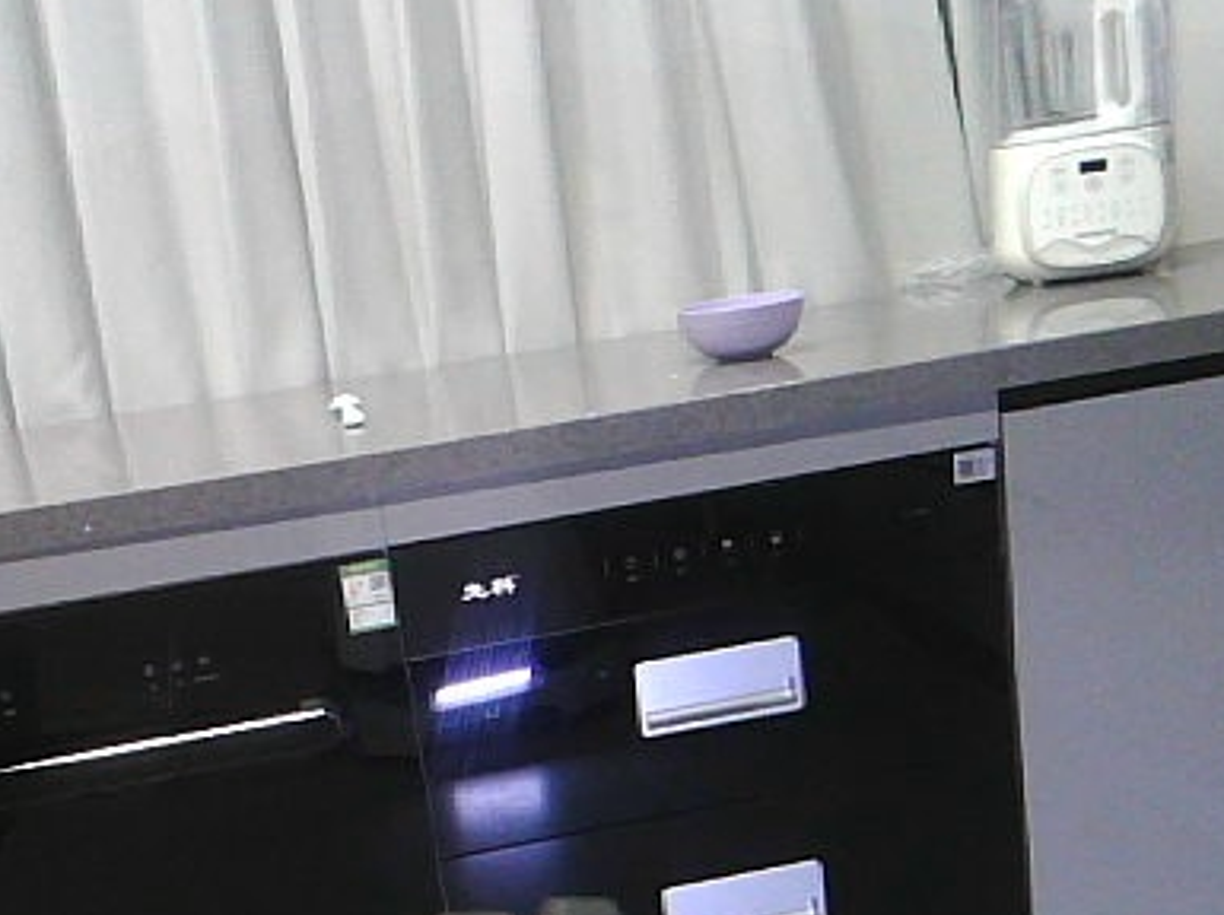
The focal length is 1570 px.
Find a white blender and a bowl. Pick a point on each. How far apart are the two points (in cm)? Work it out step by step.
White blender: at (1082, 157), depth ≈ 178.2 cm
Bowl: at (751, 325), depth ≈ 156.7 cm
Offset across the image ≈ 46.2 cm
Depth offset = 178.2 − 156.7 = 21.5 cm
Straight-line distance = √(offset across the image² + depth offset²) = √(46.2² + 21.5²) = 51.0 cm
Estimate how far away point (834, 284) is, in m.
2.041
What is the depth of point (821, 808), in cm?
154.6
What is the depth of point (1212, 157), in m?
2.076
